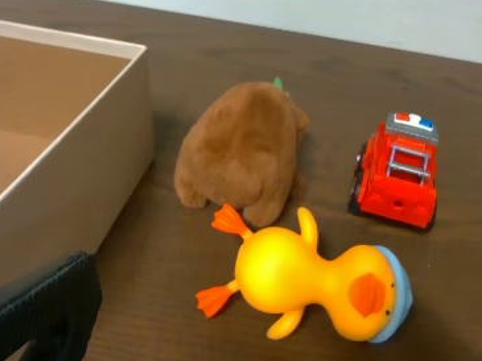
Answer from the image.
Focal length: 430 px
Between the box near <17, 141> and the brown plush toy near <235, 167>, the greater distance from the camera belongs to the box.
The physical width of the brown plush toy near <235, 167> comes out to 77 millimeters.
